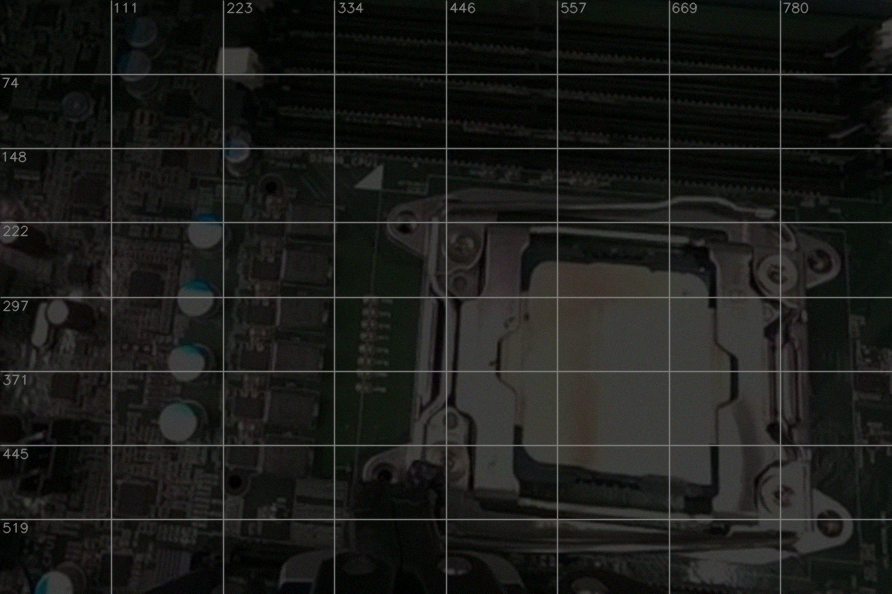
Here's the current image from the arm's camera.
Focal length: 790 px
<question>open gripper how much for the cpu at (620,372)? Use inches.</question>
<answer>1.8</answer>
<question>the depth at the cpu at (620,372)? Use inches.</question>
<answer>6.5</answer>
